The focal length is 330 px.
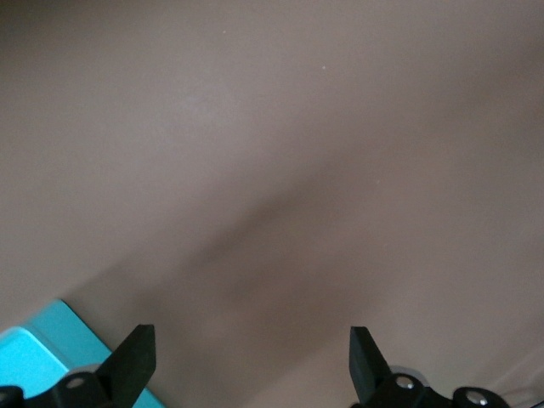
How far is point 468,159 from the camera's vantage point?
0.557 m

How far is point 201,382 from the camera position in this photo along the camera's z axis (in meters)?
0.562

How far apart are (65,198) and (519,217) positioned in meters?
0.759

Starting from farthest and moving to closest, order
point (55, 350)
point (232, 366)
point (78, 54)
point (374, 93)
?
point (232, 366) → point (374, 93) → point (78, 54) → point (55, 350)

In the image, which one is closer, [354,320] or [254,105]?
[254,105]

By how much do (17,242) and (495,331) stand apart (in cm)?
84.5

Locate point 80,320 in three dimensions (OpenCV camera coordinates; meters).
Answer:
(-0.293, 0.170, 0.493)

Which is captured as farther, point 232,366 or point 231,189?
point 232,366

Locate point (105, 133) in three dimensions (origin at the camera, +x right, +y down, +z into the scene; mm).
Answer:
(-237, -105, 460)

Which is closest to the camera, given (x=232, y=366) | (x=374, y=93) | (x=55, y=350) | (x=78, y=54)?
(x=55, y=350)

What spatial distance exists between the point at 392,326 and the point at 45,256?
0.584 meters

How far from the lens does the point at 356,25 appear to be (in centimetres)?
48.3

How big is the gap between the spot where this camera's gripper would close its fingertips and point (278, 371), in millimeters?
475

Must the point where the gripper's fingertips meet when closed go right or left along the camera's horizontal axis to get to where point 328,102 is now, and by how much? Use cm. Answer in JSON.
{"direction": "right", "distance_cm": 9.2}

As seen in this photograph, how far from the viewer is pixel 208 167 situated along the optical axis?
49.2 centimetres

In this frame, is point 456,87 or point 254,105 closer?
point 254,105

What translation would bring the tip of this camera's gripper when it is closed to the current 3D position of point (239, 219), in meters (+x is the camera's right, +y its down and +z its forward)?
(-0.045, -0.043, 0.351)

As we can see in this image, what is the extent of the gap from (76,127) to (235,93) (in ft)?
0.743

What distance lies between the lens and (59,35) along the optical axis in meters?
0.430

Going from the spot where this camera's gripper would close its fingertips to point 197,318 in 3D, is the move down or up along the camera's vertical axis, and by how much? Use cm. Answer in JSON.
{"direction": "down", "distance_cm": 11.9}

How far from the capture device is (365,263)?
22.28 inches

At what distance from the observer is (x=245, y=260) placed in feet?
1.741

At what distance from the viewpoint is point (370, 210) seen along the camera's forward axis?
54.7 centimetres

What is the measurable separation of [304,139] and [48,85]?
0.362 metres

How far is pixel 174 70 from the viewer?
458mm

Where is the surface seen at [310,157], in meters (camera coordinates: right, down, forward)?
(0.056, -0.078, 0.514)

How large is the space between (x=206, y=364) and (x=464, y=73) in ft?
2.100
